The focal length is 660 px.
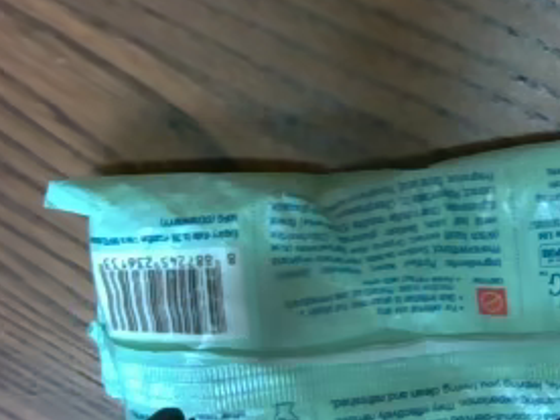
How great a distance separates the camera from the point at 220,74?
0.137 m

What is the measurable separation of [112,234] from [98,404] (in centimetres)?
5.3

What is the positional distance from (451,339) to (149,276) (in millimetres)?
54

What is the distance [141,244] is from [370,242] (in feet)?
0.132

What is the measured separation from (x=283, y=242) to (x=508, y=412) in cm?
5.0

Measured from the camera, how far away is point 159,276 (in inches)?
4.72

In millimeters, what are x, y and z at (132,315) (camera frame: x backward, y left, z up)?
(-124, 26, -19)

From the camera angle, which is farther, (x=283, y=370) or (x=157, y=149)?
(x=157, y=149)

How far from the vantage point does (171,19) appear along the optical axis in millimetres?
137

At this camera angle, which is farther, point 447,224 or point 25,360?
point 25,360

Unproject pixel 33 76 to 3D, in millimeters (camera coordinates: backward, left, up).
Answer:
(-145, 50, 28)

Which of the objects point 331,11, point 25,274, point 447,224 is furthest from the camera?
point 25,274

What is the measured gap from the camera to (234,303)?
117 mm

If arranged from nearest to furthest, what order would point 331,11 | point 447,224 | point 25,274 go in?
1. point 447,224
2. point 331,11
3. point 25,274

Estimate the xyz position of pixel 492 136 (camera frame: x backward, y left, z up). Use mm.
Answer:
(-128, -43, 15)

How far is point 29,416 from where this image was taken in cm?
15.9

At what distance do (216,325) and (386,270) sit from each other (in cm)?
3.2

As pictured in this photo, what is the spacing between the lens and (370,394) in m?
0.117

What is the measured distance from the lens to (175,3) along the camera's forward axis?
136mm

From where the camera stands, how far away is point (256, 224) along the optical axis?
0.374 ft

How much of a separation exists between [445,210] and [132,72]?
0.072 meters

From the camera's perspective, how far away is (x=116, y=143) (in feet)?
0.472

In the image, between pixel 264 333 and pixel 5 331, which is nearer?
pixel 264 333
